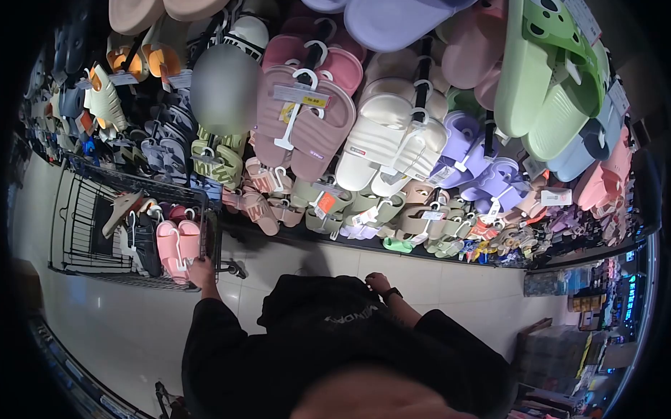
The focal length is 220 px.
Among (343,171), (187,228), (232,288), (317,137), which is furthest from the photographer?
(232,288)

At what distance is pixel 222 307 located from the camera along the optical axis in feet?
1.415

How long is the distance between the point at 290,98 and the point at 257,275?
48.09 inches

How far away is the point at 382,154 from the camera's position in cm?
41.6

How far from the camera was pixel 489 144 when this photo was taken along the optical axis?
1.320ft

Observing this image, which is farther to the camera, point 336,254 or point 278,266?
point 336,254

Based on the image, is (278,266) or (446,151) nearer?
(446,151)

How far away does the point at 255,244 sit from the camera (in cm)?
133.7

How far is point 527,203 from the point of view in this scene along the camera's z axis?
544 millimetres

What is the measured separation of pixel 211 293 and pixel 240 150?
499 mm

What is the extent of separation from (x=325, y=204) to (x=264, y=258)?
0.811 metres

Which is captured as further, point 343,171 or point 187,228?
point 187,228

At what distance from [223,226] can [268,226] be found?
1.248 ft

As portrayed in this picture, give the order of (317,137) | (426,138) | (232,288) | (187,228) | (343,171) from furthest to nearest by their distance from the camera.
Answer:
(232,288) → (187,228) → (343,171) → (426,138) → (317,137)

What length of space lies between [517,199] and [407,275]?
125.1cm

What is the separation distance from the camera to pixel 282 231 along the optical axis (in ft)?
4.182

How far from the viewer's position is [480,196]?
2.091 ft

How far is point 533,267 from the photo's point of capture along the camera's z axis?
5.274ft

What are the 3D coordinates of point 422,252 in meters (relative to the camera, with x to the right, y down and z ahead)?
(0.645, 0.323, 1.540)

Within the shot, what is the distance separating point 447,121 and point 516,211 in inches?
20.53

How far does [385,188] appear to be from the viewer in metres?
0.553

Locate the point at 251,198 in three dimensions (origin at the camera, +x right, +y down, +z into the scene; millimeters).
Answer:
(-383, -50, 959)

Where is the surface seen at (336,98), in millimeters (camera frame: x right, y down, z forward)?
(1, -188, 342)
